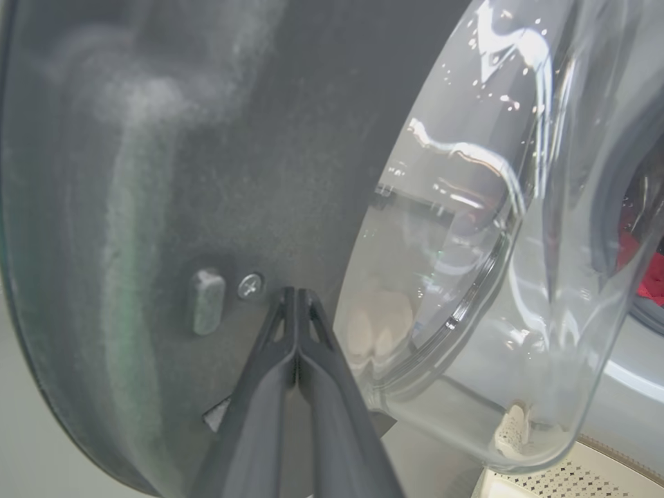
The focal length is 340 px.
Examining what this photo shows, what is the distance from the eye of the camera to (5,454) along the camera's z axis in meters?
0.407

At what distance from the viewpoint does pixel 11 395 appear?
471mm

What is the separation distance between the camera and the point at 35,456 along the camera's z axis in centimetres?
41.3

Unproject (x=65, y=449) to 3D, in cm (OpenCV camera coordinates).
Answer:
(-38.5, 29.0, 43.1)

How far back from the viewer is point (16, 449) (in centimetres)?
41.5

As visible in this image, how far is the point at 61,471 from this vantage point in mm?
411

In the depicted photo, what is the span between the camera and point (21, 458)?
40.8 cm

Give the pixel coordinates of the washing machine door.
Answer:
[170, 173]

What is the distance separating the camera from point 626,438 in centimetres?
44.5

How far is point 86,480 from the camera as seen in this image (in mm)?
413
